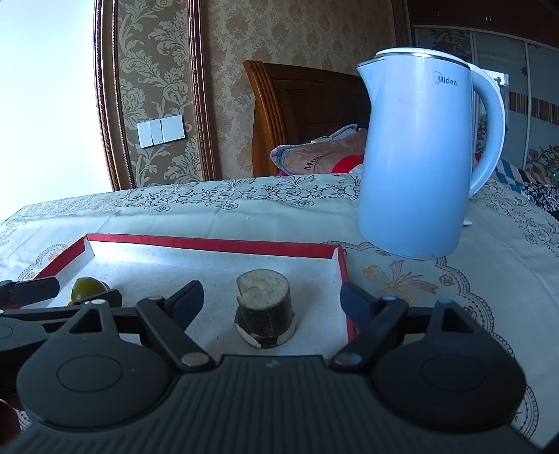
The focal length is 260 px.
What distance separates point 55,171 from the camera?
2.120ft

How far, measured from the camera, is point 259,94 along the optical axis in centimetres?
101.3

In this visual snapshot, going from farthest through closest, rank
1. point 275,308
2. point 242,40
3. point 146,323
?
point 242,40
point 275,308
point 146,323

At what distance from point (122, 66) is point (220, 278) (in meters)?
0.82

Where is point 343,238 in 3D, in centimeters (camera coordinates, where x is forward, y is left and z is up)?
(31.4, -8.9, -2.1)

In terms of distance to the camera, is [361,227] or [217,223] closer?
[361,227]

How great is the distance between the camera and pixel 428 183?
0.777 ft

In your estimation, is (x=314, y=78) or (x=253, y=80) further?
(x=314, y=78)

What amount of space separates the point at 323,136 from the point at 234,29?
28.16 inches

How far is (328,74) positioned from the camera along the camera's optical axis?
134.8 cm

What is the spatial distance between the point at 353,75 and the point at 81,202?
1832 millimetres

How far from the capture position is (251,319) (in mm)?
153

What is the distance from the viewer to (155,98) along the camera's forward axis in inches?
30.43

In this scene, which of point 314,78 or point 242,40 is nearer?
point 242,40

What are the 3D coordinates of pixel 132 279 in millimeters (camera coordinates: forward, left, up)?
(251, 151, -64)

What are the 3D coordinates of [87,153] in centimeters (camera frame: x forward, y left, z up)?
(69.1, 61.5, 22.6)

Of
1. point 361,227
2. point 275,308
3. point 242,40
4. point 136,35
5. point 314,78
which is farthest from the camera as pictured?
point 314,78

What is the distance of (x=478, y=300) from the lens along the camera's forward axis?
0.19 m

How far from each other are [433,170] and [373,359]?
9.47 inches

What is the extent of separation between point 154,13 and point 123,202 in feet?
2.38

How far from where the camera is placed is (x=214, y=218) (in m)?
0.38

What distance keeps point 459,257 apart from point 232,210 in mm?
327

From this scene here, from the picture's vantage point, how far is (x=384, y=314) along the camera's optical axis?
7.9 cm
